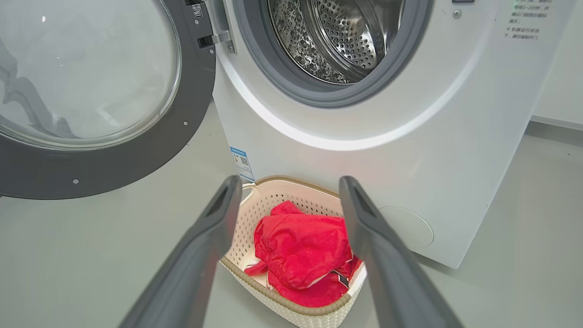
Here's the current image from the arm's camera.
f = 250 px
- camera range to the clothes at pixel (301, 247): 0.47m
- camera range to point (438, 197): 0.40m
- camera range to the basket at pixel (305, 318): 0.35m
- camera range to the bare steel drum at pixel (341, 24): 0.69m
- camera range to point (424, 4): 0.29m
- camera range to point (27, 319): 0.46m
